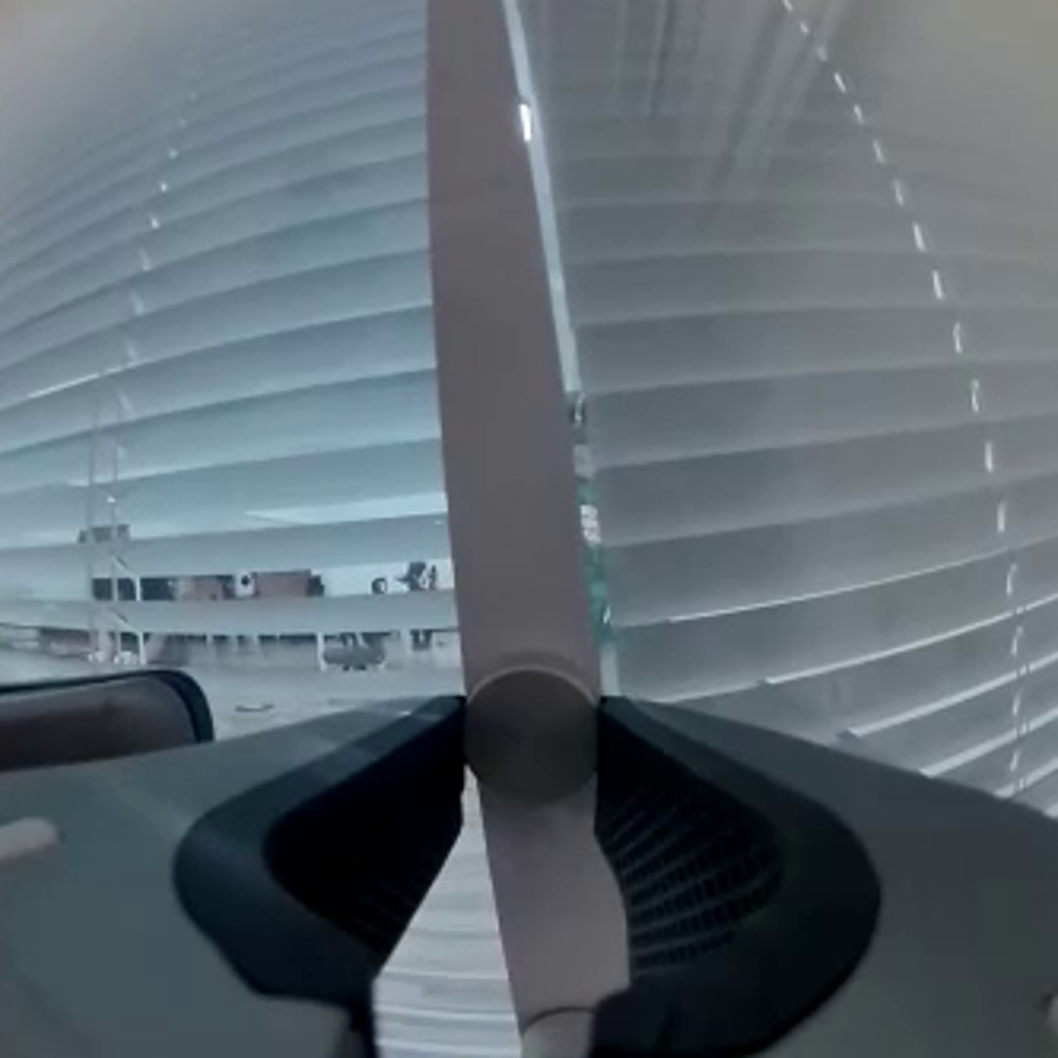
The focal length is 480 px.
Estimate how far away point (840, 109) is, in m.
0.174
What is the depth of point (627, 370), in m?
0.156
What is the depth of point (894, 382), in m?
0.150
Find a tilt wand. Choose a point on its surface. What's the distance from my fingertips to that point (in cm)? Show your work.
Where the fingertips would meet: pixel (495, 688), depth ≈ 10.7 cm
Tilt wand: pixel (487, 293), depth ≈ 11.6 cm
Ahead = object depth - fingertip depth = 11.6 - 10.7 = 0.9 cm
Right of the fingertips ≈ -0.2 cm
Down from the fingertips ≈ -9.5 cm
Straight-line distance = sqrt(ahead^2 + right^2 + down^2) = sqrt(0.9^2 + (-0.2)^2 + (-9.5)^2) = 9.5 cm
